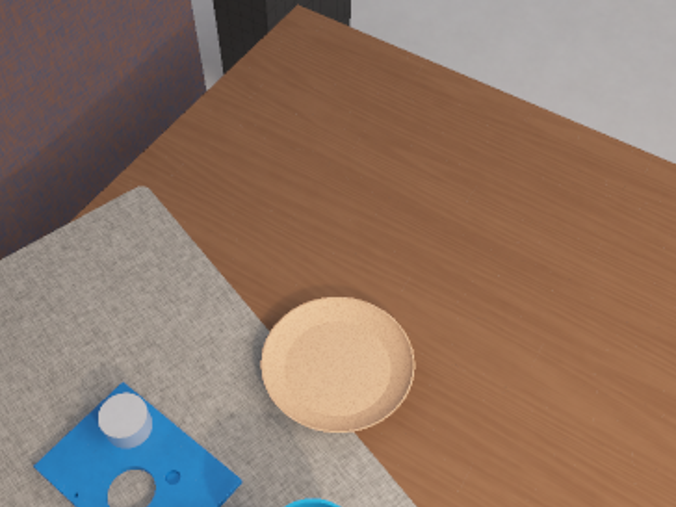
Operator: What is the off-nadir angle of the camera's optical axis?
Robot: about 36°
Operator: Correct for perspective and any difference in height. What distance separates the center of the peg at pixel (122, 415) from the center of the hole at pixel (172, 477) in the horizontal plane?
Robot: about 7.4 cm
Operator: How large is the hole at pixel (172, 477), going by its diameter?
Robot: about 1.5 cm
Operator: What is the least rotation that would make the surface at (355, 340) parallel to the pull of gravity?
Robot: about 90°
